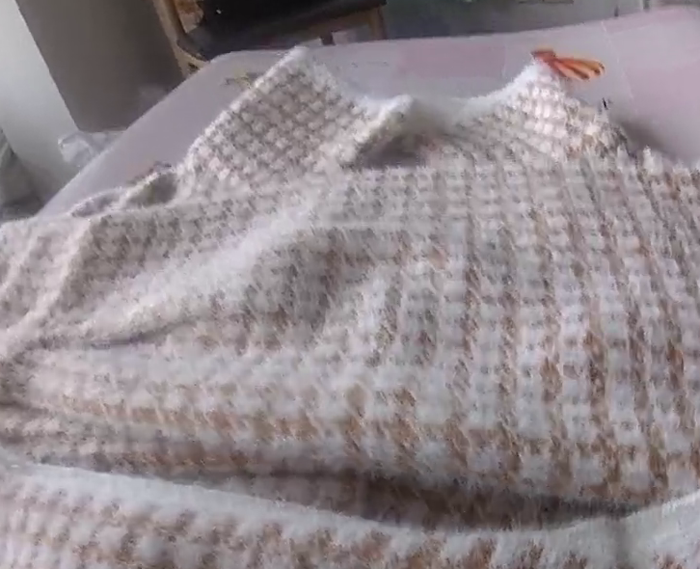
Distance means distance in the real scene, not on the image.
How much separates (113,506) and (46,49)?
1.551 metres

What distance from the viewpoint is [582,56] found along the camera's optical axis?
1.518 feet

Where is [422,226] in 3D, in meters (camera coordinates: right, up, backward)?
(0.028, 0.023, -0.229)

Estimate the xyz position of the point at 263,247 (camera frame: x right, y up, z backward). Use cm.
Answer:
(-3.3, 1.5, -23.2)

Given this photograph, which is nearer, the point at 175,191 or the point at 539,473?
the point at 539,473

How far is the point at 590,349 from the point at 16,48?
1630 millimetres

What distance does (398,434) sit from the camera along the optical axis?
15.0 cm

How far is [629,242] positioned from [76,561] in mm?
215

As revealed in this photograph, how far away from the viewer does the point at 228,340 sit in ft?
0.671

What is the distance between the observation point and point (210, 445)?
169 millimetres

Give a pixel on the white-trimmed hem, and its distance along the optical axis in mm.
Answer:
(392,535), 135 mm

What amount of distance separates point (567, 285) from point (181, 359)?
136mm

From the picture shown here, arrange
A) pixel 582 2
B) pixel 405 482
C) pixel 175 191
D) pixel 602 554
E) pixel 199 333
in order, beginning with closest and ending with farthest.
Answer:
pixel 602 554
pixel 405 482
pixel 199 333
pixel 175 191
pixel 582 2

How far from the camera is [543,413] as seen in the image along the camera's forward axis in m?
0.150

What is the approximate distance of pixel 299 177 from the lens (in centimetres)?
32.3

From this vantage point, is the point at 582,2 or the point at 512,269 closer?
the point at 512,269

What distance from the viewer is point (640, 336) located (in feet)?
0.550

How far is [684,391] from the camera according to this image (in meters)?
0.152
